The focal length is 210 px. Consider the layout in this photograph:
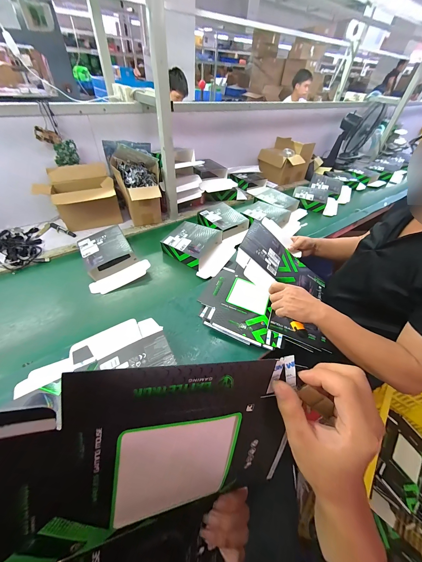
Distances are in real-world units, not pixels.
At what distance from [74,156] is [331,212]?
1.30 m

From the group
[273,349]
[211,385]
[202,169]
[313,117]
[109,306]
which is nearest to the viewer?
[211,385]

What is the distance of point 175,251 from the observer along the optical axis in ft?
2.64

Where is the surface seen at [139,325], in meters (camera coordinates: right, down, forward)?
(-0.182, 0.112, 0.537)

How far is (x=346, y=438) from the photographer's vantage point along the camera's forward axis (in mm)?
184

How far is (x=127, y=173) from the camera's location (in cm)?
89.1

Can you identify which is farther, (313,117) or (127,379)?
(313,117)

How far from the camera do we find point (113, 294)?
0.70m

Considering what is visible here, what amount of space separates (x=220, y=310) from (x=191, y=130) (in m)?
1.97

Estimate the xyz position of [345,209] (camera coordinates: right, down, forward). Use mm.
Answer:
(780, -414, 1233)

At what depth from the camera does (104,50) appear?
984 mm

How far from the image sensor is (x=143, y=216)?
3.096 ft

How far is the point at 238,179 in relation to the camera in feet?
4.60

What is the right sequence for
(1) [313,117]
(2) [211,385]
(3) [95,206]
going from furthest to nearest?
(1) [313,117] → (3) [95,206] → (2) [211,385]

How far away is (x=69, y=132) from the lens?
85.3cm

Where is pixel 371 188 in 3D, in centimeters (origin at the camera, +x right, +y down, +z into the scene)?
(119.6, -69.2, 158.1)

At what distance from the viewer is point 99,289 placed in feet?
2.30

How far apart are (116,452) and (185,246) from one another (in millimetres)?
669

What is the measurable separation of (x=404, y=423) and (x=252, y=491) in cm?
93.3

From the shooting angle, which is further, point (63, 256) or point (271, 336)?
point (63, 256)

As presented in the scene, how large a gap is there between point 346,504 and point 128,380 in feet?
0.77

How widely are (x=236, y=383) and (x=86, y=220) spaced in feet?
3.14

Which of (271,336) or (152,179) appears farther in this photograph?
(152,179)
